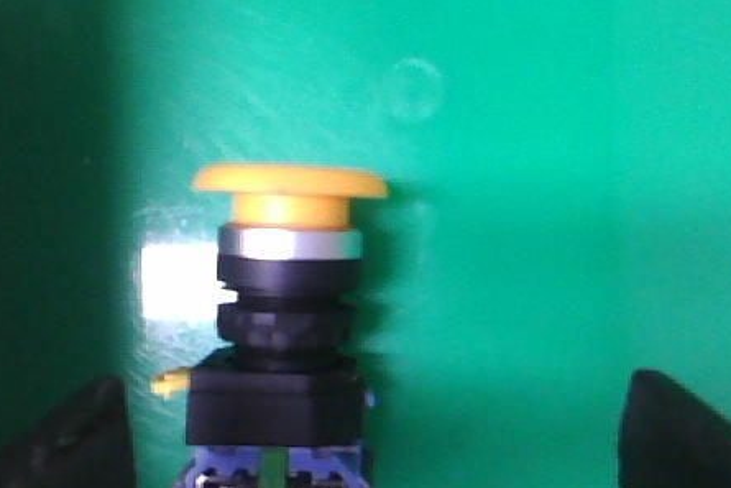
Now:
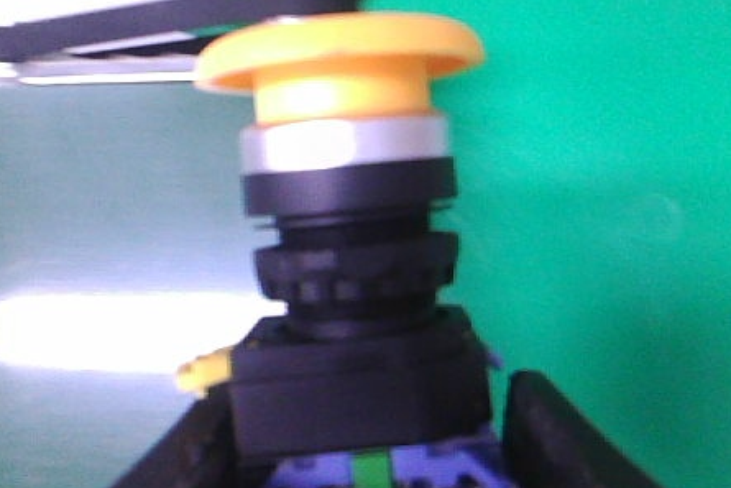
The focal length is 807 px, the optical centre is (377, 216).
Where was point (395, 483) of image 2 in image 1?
moved
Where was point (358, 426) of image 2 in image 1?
moved
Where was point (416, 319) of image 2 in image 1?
on the gripper
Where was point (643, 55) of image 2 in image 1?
out of view
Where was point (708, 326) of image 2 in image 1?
[459, 221]
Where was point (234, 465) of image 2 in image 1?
on the gripper
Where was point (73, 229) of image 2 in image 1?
out of view
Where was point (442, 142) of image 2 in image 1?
moved
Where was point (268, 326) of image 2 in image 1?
on the gripper
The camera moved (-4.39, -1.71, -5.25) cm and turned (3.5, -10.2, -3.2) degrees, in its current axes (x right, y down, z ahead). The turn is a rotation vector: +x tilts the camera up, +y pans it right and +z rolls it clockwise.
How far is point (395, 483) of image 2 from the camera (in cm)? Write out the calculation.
In image 1: it moved, so can't triangulate
Estimated depth ≈ 8.8 cm
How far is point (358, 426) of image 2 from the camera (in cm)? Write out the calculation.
In image 1: it moved, so can't triangulate
Estimated depth ≈ 8.9 cm
